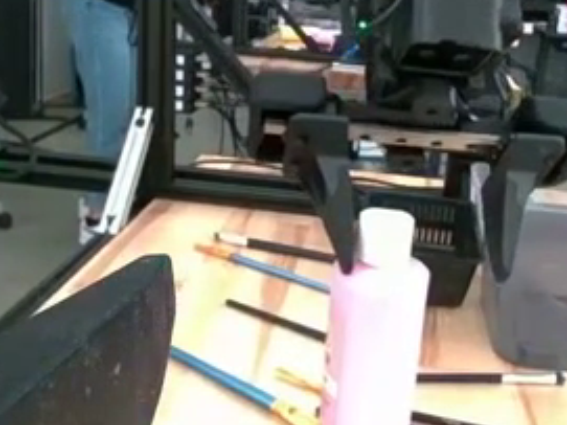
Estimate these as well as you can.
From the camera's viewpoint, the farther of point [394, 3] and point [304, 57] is point [304, 57].
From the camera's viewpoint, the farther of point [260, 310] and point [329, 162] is point [260, 310].
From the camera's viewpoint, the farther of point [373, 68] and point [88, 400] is point [373, 68].
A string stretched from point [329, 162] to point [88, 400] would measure 268 mm.
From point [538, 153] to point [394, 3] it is 108 mm.
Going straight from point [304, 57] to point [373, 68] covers 1588 mm.
